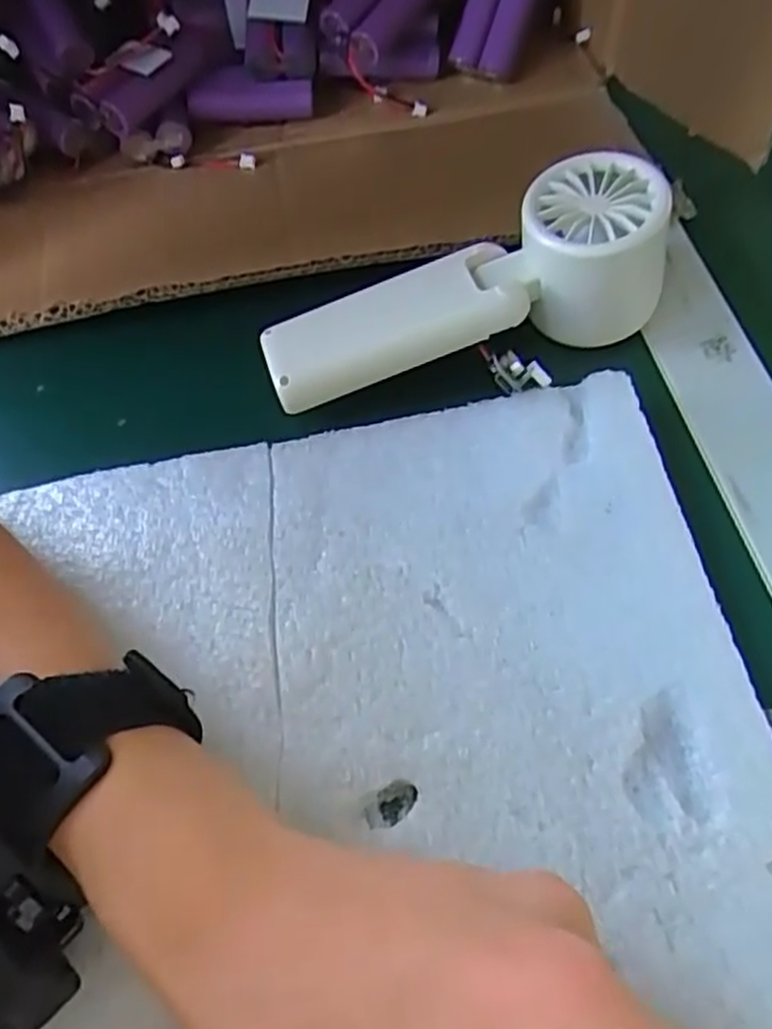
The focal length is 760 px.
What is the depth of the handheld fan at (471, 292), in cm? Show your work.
Edges: (262, 351), (672, 214)
Real size ≈ 17.8 cm
Apparent size = √((672 - 262)² + (351 - 214)²) = 432 px
Distance from the camera = focal length · real size / apparent size = 760 · 17.8 / 432 = 31.3 cm
